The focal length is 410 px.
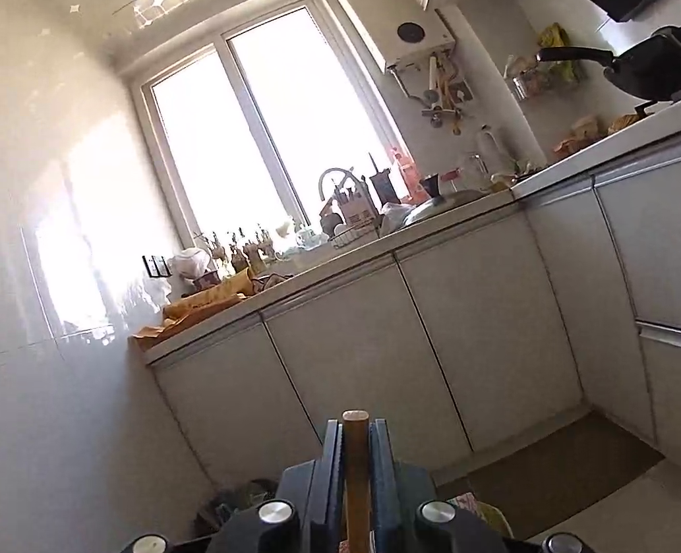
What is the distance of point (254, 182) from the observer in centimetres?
178.4

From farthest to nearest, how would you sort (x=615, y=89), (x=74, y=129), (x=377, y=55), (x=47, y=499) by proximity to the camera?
1. (x=377, y=55)
2. (x=74, y=129)
3. (x=615, y=89)
4. (x=47, y=499)

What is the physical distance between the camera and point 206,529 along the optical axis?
89.9cm

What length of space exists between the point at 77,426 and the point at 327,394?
0.673m

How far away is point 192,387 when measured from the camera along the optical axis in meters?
1.122

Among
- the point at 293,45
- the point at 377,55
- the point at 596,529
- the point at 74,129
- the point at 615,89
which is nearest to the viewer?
the point at 596,529

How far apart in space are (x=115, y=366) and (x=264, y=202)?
102.3 cm

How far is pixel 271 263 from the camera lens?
1.684m

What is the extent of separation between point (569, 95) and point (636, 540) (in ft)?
4.701

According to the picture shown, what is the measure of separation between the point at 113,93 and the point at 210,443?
162.9 cm

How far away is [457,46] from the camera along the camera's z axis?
1469 mm

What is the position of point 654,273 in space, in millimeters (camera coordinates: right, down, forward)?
(572, -27, 583)

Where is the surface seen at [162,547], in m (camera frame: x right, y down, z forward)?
(-0.034, 0.048, 0.057)

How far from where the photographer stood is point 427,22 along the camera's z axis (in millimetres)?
1442

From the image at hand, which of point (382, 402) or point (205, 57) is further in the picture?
point (205, 57)

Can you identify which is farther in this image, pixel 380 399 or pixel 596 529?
pixel 380 399

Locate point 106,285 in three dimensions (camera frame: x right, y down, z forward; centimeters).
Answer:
(-71.0, 0.6, 109.3)

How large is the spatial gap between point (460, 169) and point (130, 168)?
4.487ft

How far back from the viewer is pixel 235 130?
179.7 cm

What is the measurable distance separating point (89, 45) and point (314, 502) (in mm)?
2187

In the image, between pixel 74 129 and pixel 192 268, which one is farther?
pixel 192 268

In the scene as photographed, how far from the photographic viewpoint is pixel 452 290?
3.561ft

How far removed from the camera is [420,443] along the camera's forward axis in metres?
1.095
